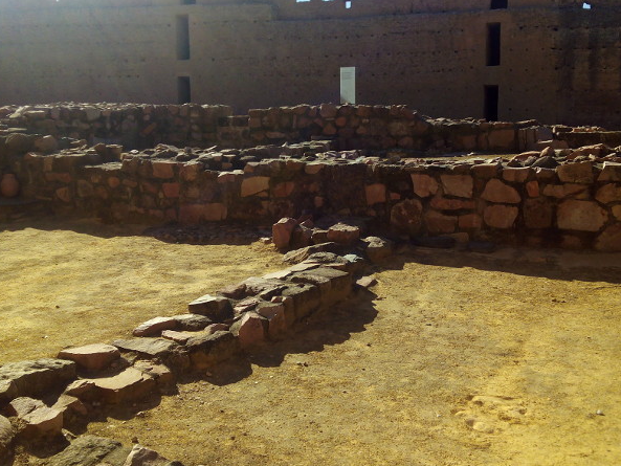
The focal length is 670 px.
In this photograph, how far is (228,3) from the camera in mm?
22307

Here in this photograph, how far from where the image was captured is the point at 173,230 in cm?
778

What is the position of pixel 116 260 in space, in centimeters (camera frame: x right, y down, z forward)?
(-191, 27, 675)

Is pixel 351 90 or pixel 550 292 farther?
pixel 351 90

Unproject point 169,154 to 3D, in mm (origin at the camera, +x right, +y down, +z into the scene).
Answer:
(-1915, -1068, 9155)

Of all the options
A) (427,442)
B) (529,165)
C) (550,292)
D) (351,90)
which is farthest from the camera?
(351,90)

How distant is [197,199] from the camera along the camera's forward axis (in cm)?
803

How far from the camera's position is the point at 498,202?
248 inches

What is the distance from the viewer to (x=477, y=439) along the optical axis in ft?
10.4

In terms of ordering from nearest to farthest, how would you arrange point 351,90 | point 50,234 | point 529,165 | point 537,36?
point 529,165 → point 50,234 → point 537,36 → point 351,90

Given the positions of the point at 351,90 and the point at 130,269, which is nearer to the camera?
the point at 130,269

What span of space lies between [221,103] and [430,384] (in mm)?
19530

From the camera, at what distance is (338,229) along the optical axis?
6.41 metres

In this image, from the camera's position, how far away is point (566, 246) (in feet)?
19.7

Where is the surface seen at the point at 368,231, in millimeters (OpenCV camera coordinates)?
(591, -12, 6871)

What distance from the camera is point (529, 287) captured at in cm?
537

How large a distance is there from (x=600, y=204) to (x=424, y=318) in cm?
219

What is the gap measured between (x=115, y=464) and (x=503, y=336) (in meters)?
2.58

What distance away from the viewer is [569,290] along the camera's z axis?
5230mm

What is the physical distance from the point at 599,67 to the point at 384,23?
6429mm

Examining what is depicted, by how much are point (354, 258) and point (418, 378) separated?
81.6 inches

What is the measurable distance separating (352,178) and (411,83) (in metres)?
14.1

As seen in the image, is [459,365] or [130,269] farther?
[130,269]
